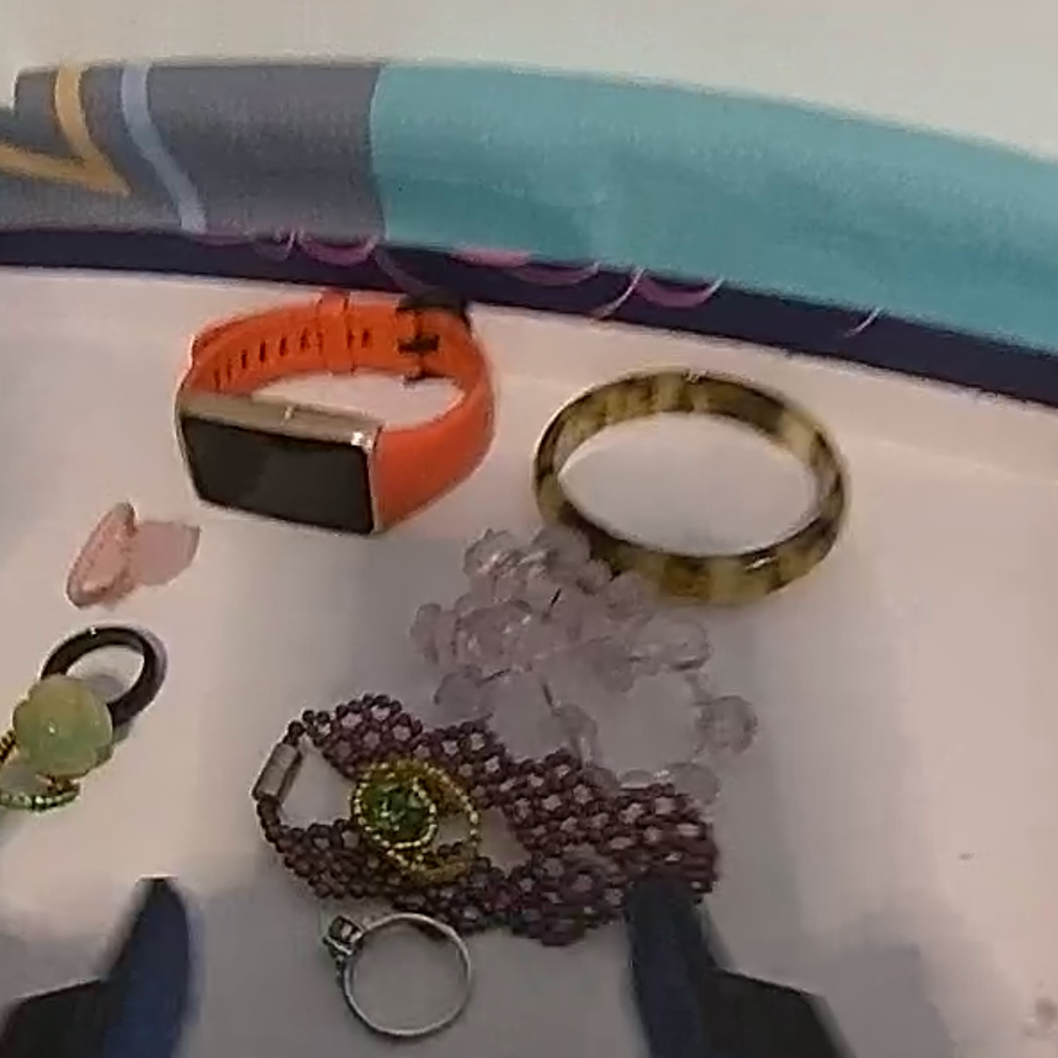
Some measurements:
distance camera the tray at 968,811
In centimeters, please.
~15.6 centimeters.
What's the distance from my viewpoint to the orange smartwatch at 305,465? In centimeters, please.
~20.4 centimeters.
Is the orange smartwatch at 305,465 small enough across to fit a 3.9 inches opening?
Yes.
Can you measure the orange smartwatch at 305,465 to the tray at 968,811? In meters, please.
~0.133 meters.
